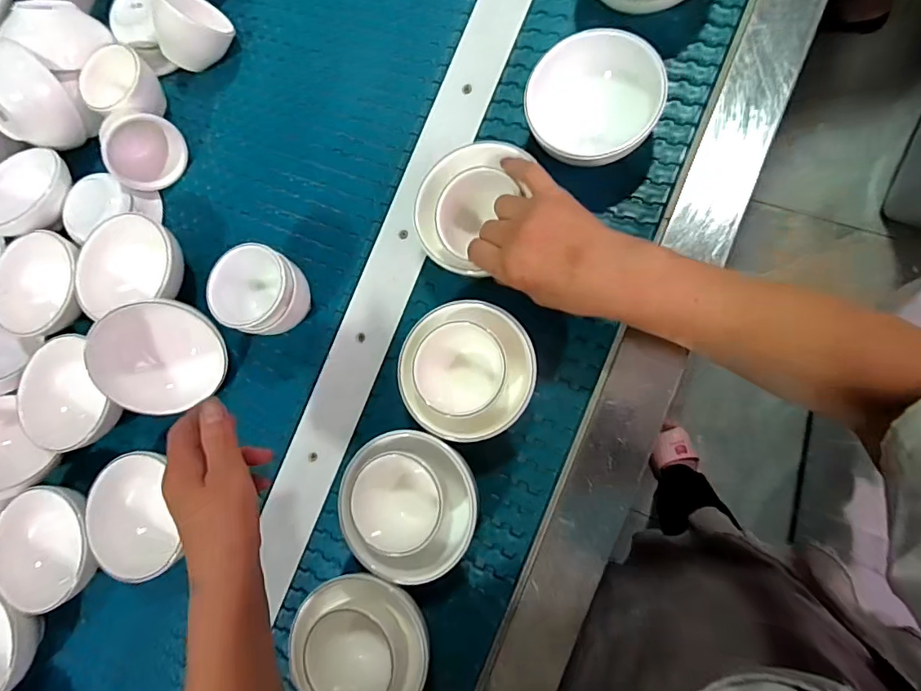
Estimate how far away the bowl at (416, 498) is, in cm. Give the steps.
Endpoints: (407, 430), (407, 586)
Actual size ≈ 13.2 cm
Size in pixels = 586 - 430 = 156 px
Focal length ≈ 500 px
Depth = focal length * actual size / size in pixels = 500 * 13.2 / 156 = 42.3 cm
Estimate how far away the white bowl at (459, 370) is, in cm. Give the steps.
Endpoints: (467, 300), (467, 442)
Actual size ≈ 12.4 cm
Size in pixels = 442 - 300 = 142 px
Depth = focal length * actual size / size in pixels = 500 * 12.4 / 142 = 43.7 cm
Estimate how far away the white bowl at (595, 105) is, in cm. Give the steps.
Endpoints: (523, 97), (667, 96)
Actual size ≈ 12.4 cm
Size in pixels = sqrt((667 - 523)^2 + (97 - 96)^2) = 144 px
Depth = focal length * actual size / size in pixels = 500 * 12.4 / 144 = 43.1 cm
